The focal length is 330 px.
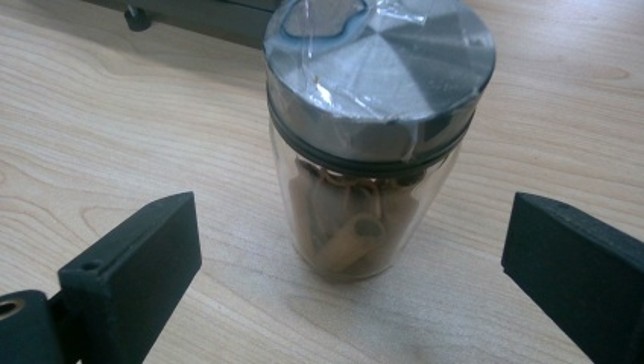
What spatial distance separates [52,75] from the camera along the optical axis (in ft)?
0.70

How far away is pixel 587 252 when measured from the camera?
6.8 centimetres

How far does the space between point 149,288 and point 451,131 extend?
71 mm

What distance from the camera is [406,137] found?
64 mm

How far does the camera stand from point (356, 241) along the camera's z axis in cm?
10.5

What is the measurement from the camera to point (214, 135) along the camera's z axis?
0.19m

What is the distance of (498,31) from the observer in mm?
234

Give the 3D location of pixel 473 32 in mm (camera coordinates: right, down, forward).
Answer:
(34, -33, 73)

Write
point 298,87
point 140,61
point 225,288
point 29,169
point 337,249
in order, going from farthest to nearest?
point 140,61, point 29,169, point 225,288, point 337,249, point 298,87

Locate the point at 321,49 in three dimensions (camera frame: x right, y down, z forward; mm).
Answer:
(0, -28, 69)

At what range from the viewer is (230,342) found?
13.1cm

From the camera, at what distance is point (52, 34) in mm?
235

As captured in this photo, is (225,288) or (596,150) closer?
(225,288)

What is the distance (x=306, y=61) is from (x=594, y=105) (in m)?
0.21

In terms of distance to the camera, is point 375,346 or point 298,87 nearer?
point 298,87

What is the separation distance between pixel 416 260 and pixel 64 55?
260 millimetres

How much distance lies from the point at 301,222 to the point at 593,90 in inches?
8.29

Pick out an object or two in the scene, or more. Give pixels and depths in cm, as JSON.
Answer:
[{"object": "jar", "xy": [365, 169], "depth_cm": 7.2}]
